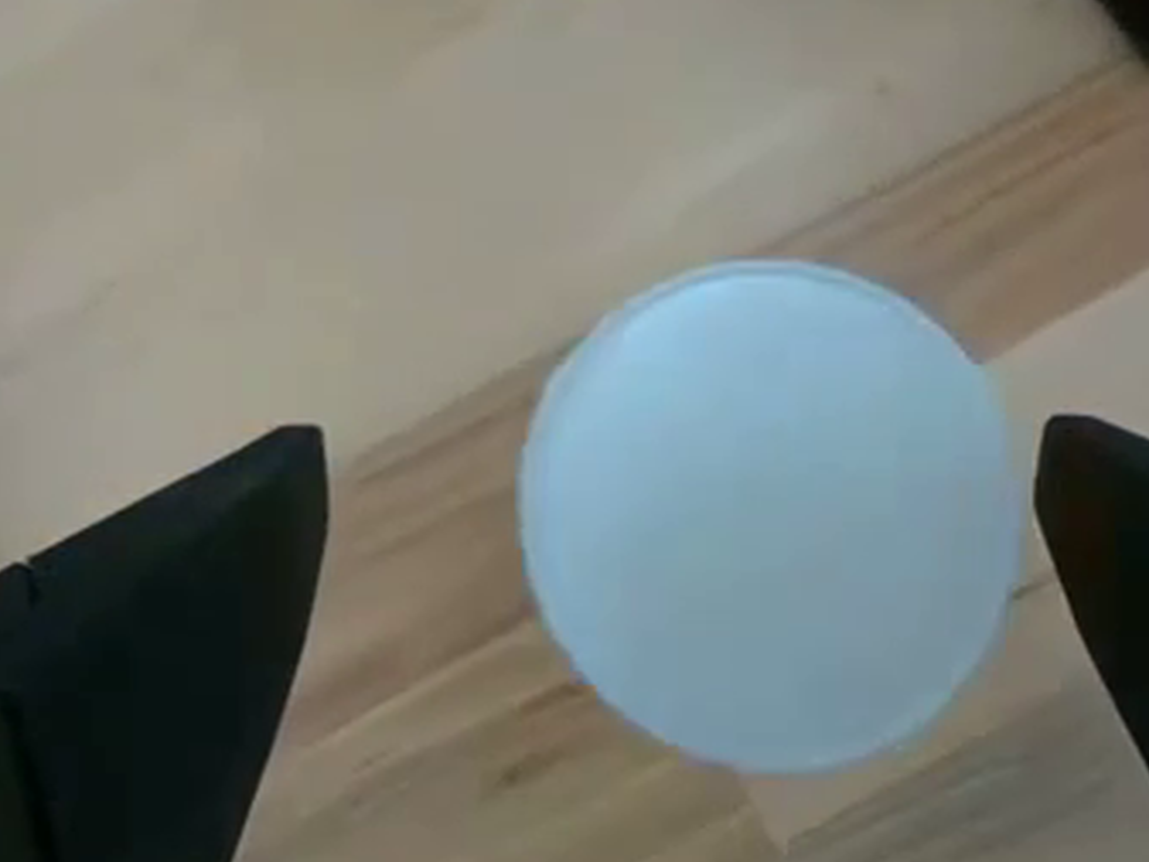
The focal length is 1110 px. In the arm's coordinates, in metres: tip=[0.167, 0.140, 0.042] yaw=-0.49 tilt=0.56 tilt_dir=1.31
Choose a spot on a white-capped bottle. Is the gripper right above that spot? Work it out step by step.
White-capped bottle: pixel (765, 512)
Where the gripper would land: (682, 473)
Offset right in the image ≈ 0.008 m
Offset up in the image ≈ -0.004 m
Image right, in the arm's axes = (cos(yaw), sin(yaw)) = (cos(-0.49), sin(-0.49)) = (0.882, -0.471)
Image up, in the arm's axes = (-sin(yaw), cos(yaw)) = (0.471, 0.882)
Move = offset right × image right + offset up × image up = 0.008 × (0.882, -0.471) + (-0.004) × (0.471, 0.882) = (0.005, -0.007) m
Target = tip + move = (0.167, 0.140) + (0.005, -0.007) = (0.172, 0.133) m
Distance to move = √(0.005² + (-0.007)²) = 0.009 m
Lined up (within 0.02 m)? 0.009 < 0.02, so yes
